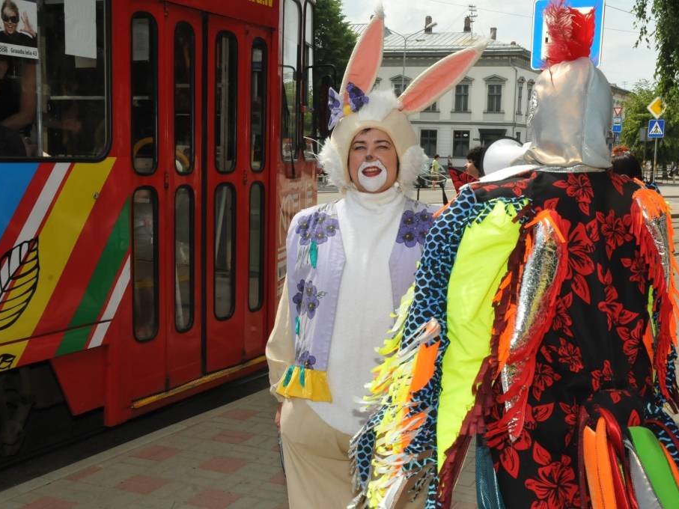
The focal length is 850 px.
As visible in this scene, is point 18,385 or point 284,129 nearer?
point 18,385

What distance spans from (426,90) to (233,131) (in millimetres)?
3016

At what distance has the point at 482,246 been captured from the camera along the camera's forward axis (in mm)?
2197

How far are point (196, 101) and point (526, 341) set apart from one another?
3926 millimetres

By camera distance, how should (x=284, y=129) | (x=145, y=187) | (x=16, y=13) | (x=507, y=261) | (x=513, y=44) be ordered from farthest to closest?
(x=513, y=44), (x=284, y=129), (x=145, y=187), (x=16, y=13), (x=507, y=261)

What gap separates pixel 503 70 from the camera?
66.0 metres

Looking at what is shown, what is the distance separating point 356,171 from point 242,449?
253 centimetres

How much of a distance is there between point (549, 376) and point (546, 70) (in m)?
0.88

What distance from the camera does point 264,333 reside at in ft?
21.4

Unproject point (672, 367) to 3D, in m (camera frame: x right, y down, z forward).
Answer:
(1.01, 0.34, 2.56)

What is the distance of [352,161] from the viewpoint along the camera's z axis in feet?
10.6

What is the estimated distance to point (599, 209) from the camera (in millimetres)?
2287

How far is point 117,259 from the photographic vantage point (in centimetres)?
499

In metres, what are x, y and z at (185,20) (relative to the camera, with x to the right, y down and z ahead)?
(-0.99, -1.50, 5.49)

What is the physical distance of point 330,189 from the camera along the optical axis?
36700 millimetres

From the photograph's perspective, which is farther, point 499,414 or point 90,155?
point 90,155

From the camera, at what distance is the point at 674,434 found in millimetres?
2320

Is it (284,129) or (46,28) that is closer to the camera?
(46,28)

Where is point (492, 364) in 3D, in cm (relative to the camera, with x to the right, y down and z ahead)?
(39, 28, 216)

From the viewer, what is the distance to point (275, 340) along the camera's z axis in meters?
3.32

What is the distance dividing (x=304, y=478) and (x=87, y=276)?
2.19 meters

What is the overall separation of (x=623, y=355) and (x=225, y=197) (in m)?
4.12

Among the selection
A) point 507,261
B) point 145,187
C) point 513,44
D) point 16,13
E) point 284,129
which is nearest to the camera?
point 507,261
